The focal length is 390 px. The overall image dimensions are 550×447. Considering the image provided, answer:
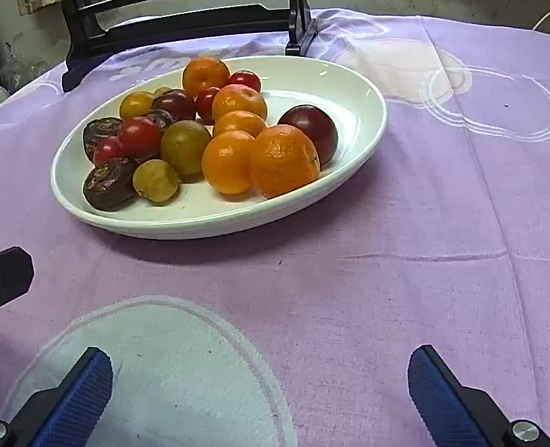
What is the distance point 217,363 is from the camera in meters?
0.170

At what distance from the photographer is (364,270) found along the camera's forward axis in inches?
7.91

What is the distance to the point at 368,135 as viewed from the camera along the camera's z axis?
0.827ft

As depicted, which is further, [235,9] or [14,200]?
[235,9]

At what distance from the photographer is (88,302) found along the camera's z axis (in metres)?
0.202

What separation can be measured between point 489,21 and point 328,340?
3.612 ft

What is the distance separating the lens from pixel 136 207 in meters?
0.248

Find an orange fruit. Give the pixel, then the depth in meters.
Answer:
(283, 160), 0.206 meters

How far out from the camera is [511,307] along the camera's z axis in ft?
0.559

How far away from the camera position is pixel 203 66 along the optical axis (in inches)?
13.21

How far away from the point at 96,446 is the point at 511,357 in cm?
19.5

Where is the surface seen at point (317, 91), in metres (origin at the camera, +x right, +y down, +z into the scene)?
(0.038, -0.116, 0.330)

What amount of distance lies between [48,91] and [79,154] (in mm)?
313

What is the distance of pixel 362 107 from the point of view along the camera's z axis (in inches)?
11.28

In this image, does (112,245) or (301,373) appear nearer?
(301,373)

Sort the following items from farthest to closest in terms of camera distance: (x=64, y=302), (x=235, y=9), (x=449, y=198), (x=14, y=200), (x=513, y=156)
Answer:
(x=235, y=9), (x=14, y=200), (x=513, y=156), (x=449, y=198), (x=64, y=302)

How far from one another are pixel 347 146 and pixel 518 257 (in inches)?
5.46

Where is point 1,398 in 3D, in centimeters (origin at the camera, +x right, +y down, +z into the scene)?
(-14.8, 9.3, 15.7)
